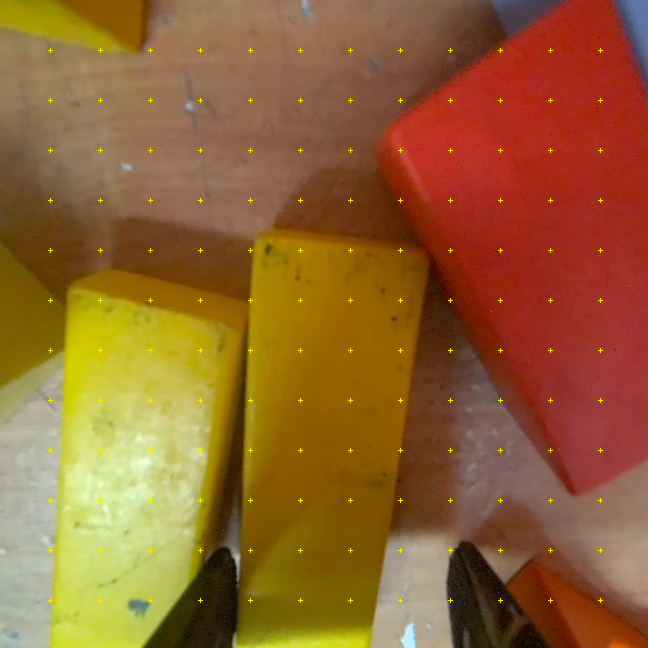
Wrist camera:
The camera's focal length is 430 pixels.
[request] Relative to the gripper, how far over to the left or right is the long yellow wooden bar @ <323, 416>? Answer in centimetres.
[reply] 0.5 cm to the left
